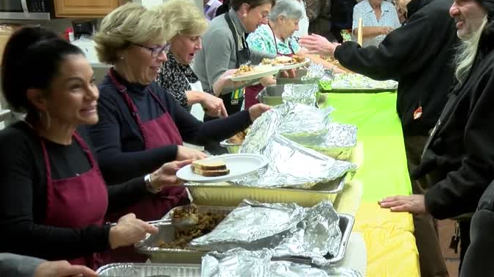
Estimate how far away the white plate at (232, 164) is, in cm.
137.3
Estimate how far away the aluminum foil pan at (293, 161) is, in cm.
154.0
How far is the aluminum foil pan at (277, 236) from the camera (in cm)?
119.3
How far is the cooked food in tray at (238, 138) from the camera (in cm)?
195.0
